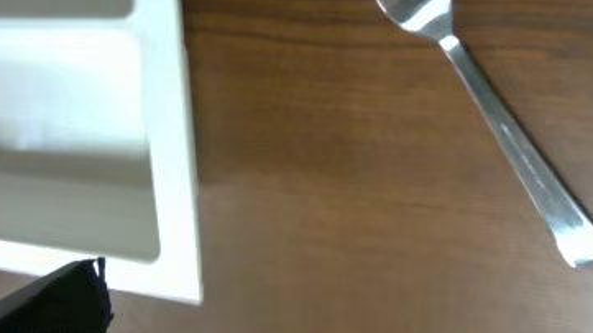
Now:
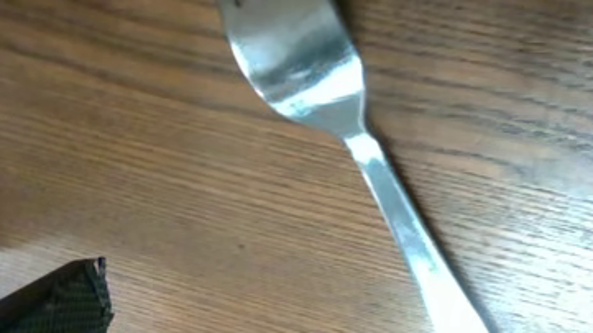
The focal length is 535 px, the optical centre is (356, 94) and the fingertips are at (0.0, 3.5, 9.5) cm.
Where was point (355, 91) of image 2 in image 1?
[446, 11]
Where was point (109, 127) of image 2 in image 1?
[285, 76]
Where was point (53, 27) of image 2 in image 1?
[250, 12]
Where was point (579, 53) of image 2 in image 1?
out of view
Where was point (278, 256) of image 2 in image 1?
[403, 150]
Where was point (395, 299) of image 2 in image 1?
[489, 167]
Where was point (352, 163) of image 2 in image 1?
[448, 66]
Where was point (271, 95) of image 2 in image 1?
[399, 17]
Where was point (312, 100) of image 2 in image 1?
[423, 19]
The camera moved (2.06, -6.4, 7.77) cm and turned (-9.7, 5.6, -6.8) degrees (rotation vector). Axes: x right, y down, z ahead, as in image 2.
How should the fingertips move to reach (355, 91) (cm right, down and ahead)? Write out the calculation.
Same point in image 1: (446, 11)
Lens distortion: small
Corrected for the turn = (446, 11) rotated by (9.7, -5.6, 6.8) degrees = (410, -75)
Shift in y = -75 - 91 = -166 px
Pixels from centre = -75 - 94 = -169 px
Depth = (focal length · move down - pixels from centre · move ahead) / shift = (535 · (-6.4) - (-169) · 7.77) / (-166) = (-3424 - (-1313.13)) / (-166) = -2110.87 / (-166) = 12.7 cm
Right of the camera = (x - centre x) · depth / focal length = (355 - 356) · 12.7 / 535 = 0.0 cm
Down from the camera = (y - centre y) · depth / focal length = (91 - 94) · 12.7 / 535 = -0.1 cm
From the fingertips = (right, down, depth) - fingertips = (0.0, -0.1, 12.7) - (0.0, 3.5, 9.5) = (0.0, -3.6, 3.2) cm
Between the fingers? no
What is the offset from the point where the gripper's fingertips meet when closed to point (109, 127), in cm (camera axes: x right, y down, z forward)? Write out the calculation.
Same point in image 1: (285, 76)
Lens distortion: small
Corrected for the turn = (285, 76) rotated by (9.7, -5.6, 6.8) degrees = (237, -29)
Shift in y = -29 - 127 = -156 px
Pixels from centre = -29 - 94 = -123 px
Depth = (focal length · move down - pixels from centre · move ahead) / shift = (535 · (-6.4) - (-123) · 7.77) / (-156) = (-3424 - (-955.71)) / (-156) = -2468.29 / (-156) = 15.8 cm
Right of the camera = (x - centre x) · depth / focal length = (109 - 356) · 15.8 / 535 = -7.3 cm
Down from the camera = (y - centre y) · depth / focal length = (127 - 94) · 15.8 / 535 = 1.0 cm
From the fingertips = (right, down, depth) - fingertips = (-7.3, 1.0, 15.8) - (0.0, 3.5, 9.5) = (-7.3, -2.5, 6.3) cm
Between the fingers? no
